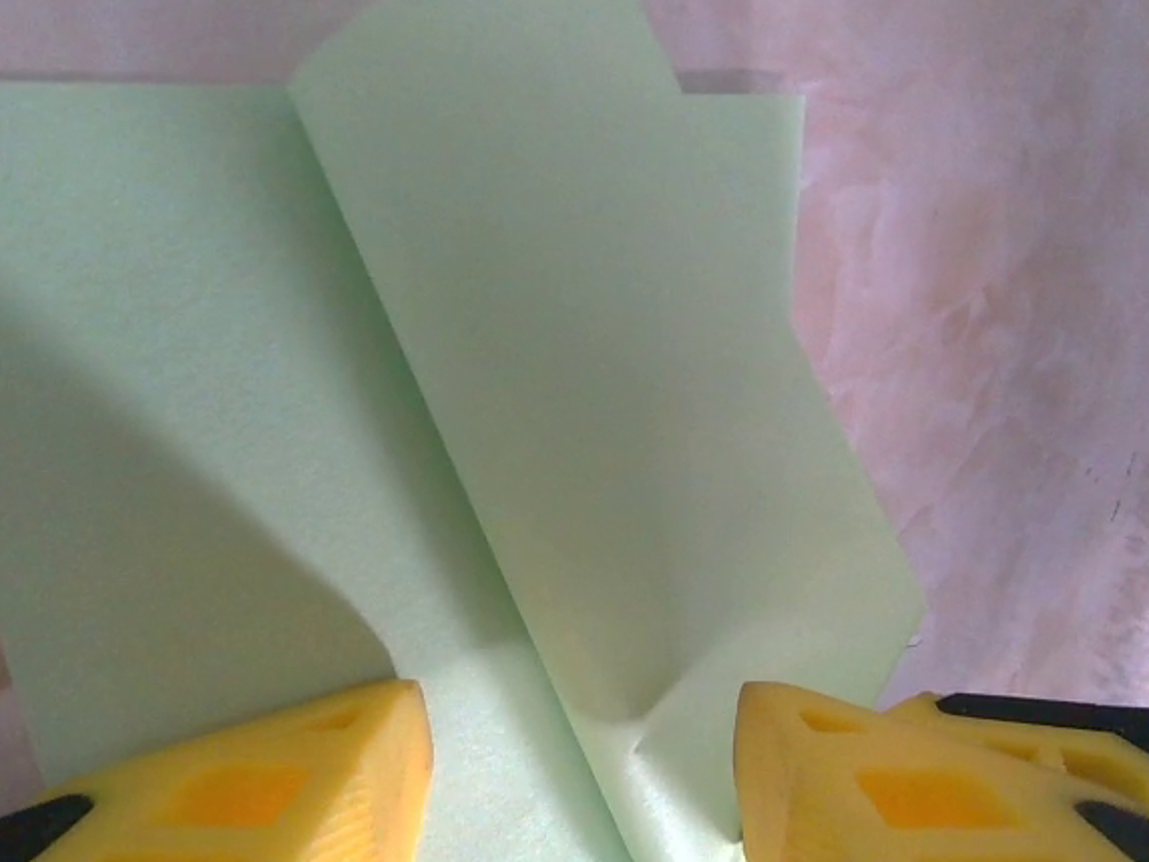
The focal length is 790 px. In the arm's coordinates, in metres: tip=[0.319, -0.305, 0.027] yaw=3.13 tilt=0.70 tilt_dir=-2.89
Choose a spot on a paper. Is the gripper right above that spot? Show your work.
Paper: pixel (219, 523)
Going straight down, the gripper lands at: (521, 674)
Gap right in the picture ~ -0.033 m
Gap up in the picture ~ 0.030 m
Picture right, in the arm's axes = (cos(yaw), sin(yaw)) = (cos(3.13), sin(3.13)) = (-1.000, 0.012)
Picture up, in the arm's axes = (-sin(yaw), cos(yaw)) = (-0.012, -1.000)
Move = gap right * picture right + gap up * picture up = -0.033 * (-1.000, 0.012) + 0.030 * (-0.012, -1.000) = (0.033, -0.030) m
Goal = tip + move = (0.319, -0.305) + (0.033, -0.030) = (0.352, -0.335) m
Length of the move = sqrt(0.033**2 + (-0.030)**2) = 0.045 m
Lined up (within 0.02 m)? 0.045 >= 0.02, so no
